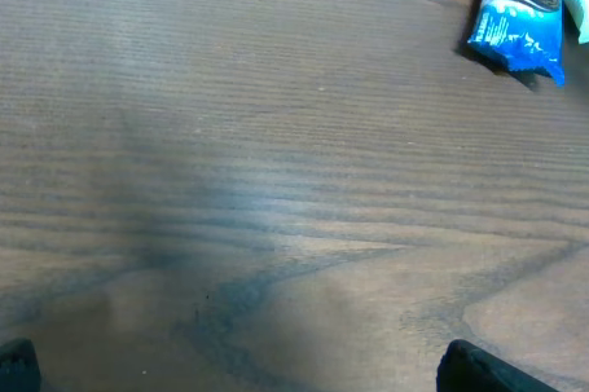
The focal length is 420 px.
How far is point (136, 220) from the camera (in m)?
0.191
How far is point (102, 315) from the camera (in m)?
0.171
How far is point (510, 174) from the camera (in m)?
0.239
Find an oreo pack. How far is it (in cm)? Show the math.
Position in the image: (519, 32)
Edges: (473, 32), (562, 32)
Span in pixels = 562 - 473 = 89 px
Actual span ≈ 5.6 cm
Distance from the camera = focal length * actual span / span in pixels = 420 * 5.6 / 89 = 26.4 cm
